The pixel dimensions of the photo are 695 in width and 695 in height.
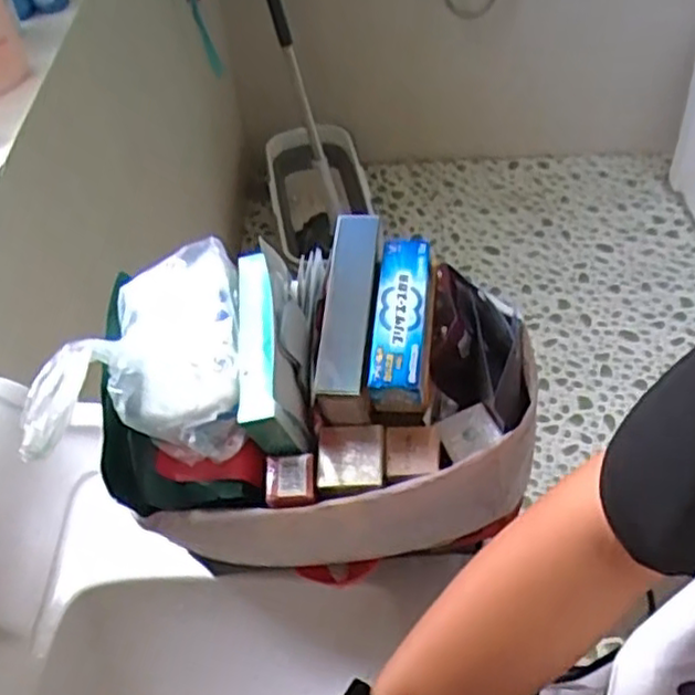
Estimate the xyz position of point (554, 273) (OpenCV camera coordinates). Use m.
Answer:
(0.542, -0.194, 1.964)

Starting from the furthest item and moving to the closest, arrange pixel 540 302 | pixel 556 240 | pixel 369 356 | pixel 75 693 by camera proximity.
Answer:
pixel 556 240
pixel 540 302
pixel 75 693
pixel 369 356

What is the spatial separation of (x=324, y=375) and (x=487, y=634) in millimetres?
169

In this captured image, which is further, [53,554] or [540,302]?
[540,302]

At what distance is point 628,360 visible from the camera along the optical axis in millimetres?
1778

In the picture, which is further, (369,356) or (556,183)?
(556,183)

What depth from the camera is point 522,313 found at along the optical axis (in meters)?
1.878

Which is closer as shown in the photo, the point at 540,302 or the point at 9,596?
the point at 9,596

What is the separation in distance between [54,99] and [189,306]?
1.407 m

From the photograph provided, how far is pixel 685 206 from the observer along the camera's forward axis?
6.971 ft

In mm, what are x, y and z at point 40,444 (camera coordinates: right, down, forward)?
(-164, 52, 395)

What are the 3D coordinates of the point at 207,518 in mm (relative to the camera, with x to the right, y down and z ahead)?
(-88, 108, 468)

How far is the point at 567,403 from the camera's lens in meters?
1.685

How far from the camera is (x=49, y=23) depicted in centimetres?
97.8

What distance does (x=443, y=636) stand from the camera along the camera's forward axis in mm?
366

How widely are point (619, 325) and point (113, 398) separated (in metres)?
1.614

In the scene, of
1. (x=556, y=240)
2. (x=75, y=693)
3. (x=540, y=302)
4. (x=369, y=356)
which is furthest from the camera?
(x=556, y=240)

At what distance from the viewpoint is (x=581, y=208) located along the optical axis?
2175 millimetres

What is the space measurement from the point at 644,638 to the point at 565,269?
1.776 m

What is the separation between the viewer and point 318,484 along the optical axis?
18.45 inches

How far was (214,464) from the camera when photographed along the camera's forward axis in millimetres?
458

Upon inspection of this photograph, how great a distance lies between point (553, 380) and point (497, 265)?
0.412 meters

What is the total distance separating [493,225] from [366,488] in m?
1.754
